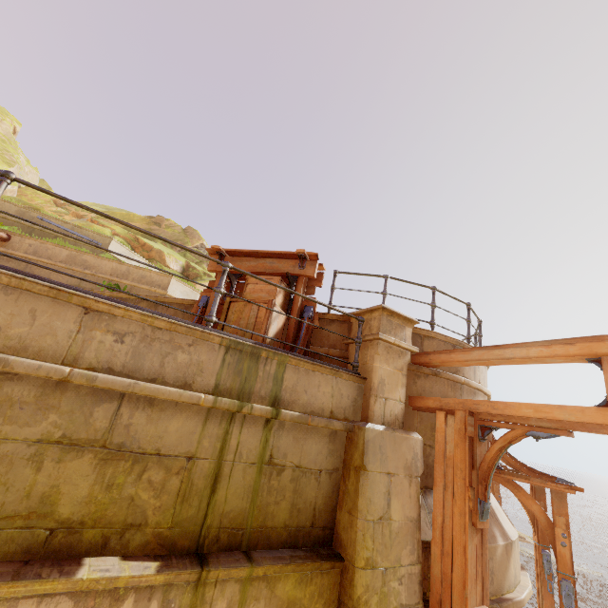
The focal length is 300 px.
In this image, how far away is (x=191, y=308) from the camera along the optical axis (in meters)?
6.34

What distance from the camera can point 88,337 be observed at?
283 cm

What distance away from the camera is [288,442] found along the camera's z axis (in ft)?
12.0

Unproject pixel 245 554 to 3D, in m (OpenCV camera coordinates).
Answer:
(-0.59, 2.55, 3.10)

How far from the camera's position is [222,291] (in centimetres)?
365

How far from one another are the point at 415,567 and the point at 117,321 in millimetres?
4431

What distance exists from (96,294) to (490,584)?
6212mm

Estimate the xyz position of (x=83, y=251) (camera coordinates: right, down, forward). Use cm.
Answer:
(-629, -150, 866)

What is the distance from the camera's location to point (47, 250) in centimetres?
844

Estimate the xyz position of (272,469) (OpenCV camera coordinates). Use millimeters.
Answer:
(-365, 1900, 3484)

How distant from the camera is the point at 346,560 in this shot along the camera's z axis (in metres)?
3.46

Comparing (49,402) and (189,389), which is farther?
(189,389)

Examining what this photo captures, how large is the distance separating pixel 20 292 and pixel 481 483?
5328mm

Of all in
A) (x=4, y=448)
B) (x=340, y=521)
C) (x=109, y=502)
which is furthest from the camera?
(x=340, y=521)

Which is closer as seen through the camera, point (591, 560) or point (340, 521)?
point (340, 521)

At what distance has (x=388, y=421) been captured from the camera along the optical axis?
429cm

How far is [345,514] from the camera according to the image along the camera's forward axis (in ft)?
12.1

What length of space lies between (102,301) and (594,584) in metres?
34.8

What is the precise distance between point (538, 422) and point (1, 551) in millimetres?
5143

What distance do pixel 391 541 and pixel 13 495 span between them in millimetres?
3763

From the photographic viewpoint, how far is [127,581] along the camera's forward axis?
8.07ft

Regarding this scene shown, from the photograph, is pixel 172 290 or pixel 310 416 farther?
pixel 172 290

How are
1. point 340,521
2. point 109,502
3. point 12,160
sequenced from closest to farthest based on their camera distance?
1. point 109,502
2. point 340,521
3. point 12,160
